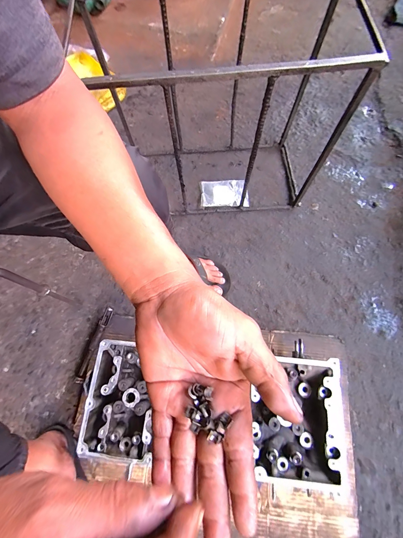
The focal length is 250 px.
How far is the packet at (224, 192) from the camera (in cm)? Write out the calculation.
Edge pixels: (200, 194), (248, 193)
Physical span ≈ 15.2 cm
Apparent span = √((248 − 200)² + (194 − 193)²) = 48 px
Depth = focal length × physical span ÷ apparent span = 250 × 15.2 ÷ 48 = 79.2 cm
